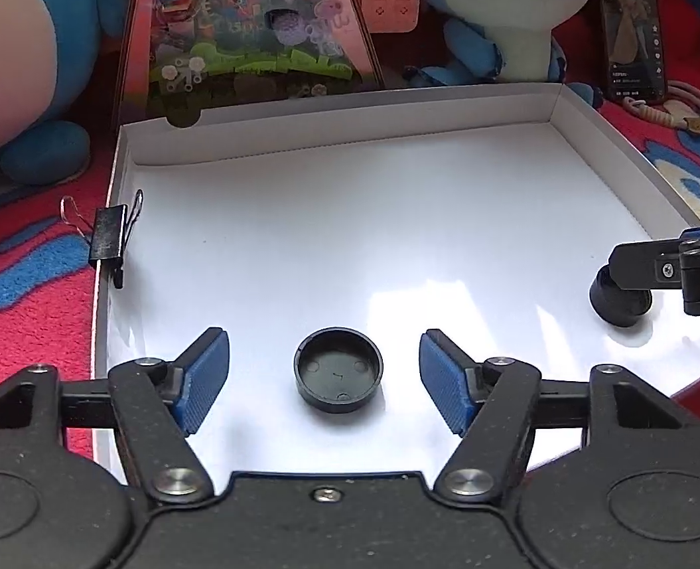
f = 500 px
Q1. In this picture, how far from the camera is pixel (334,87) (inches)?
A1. About 11.7 inches.

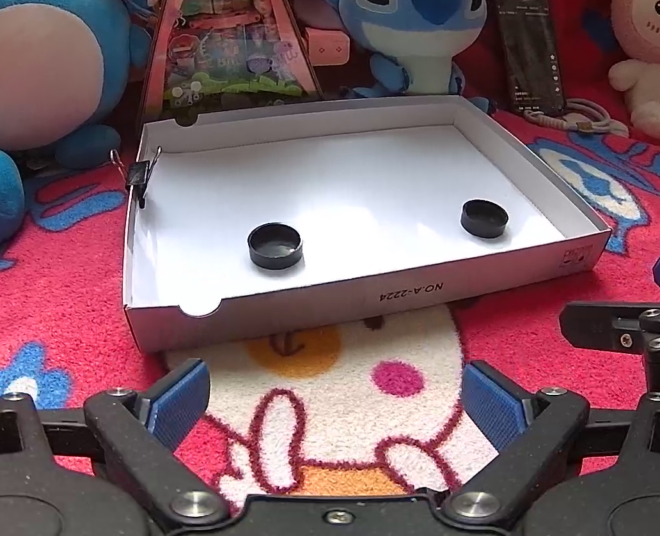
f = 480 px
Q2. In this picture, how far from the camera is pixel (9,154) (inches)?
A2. About 13.8 inches.

